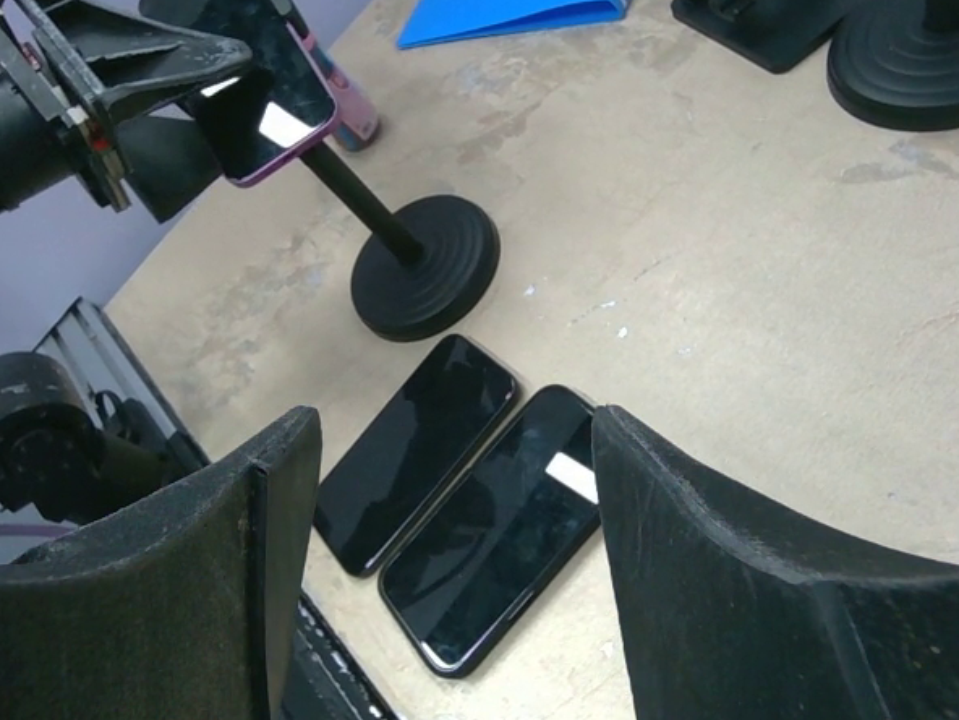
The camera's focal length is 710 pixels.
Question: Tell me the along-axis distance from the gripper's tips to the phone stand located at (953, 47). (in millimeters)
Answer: 263 mm

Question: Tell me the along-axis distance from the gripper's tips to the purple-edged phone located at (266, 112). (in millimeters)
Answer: 243 mm

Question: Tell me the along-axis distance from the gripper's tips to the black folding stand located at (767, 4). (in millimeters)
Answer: 370 mm

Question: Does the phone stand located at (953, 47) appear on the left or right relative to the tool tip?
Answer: right

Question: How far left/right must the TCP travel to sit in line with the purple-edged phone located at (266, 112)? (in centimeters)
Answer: left 10.1 cm

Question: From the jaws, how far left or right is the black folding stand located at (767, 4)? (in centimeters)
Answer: right 19.7 cm

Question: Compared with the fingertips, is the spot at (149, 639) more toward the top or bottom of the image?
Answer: bottom

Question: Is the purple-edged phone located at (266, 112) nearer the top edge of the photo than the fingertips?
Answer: yes

